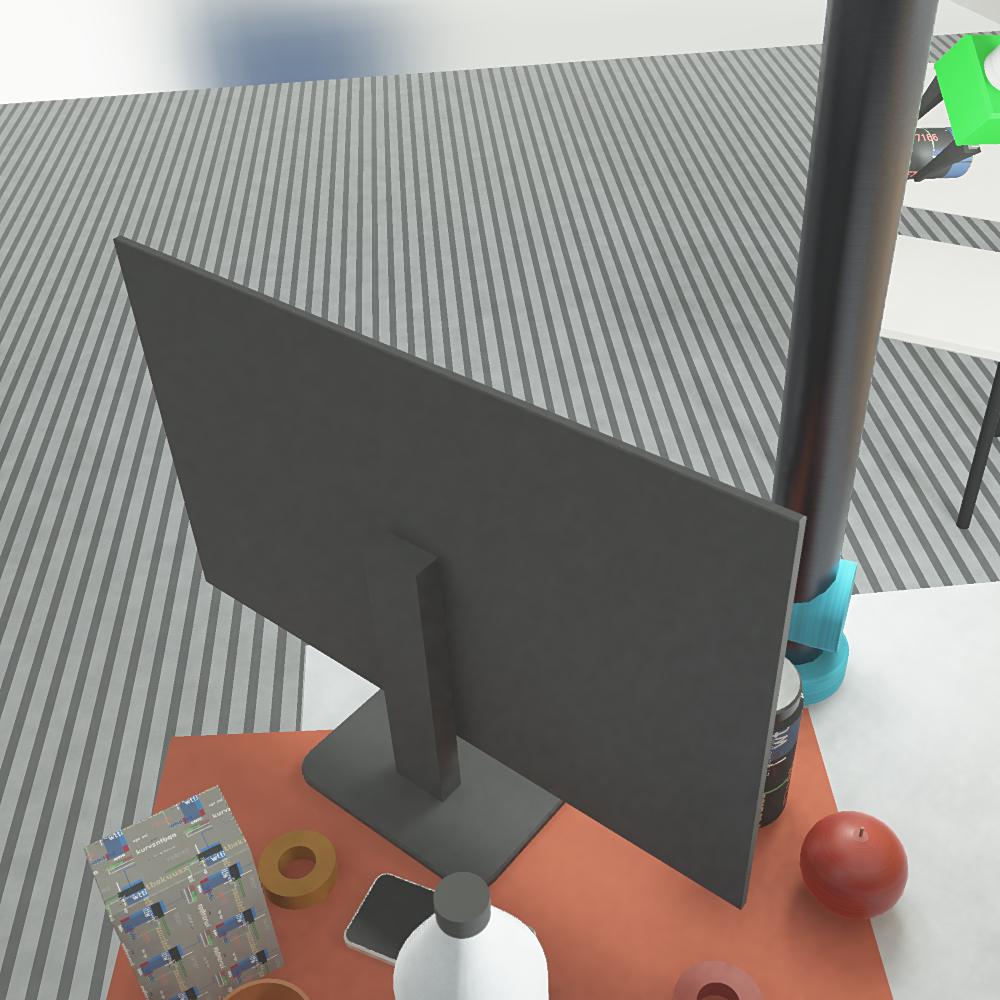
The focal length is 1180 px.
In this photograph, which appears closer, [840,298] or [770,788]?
[840,298]

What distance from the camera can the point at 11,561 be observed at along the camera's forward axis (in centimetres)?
265.6

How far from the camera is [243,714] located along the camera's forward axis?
227.4 centimetres

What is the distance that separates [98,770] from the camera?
7.163ft

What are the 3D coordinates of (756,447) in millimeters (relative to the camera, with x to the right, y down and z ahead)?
(623, -128, 2867)

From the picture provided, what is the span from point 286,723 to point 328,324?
61.33 inches

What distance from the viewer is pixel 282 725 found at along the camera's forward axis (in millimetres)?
2249

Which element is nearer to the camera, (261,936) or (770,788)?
(261,936)

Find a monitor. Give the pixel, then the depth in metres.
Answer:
(479,585), 0.867 metres

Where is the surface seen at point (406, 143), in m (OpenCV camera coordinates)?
(-0.351, -1.339, 4.433)

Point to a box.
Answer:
(187, 901)

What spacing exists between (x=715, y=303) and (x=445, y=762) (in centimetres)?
261.6

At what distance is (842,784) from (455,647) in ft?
1.25

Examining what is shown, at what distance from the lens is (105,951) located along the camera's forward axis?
189.7cm

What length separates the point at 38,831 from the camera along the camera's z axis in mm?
2083

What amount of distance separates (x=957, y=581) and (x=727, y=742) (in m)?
1.88

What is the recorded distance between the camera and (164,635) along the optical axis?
8.042ft

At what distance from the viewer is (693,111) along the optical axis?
4558mm

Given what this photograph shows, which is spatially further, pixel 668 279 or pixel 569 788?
pixel 668 279
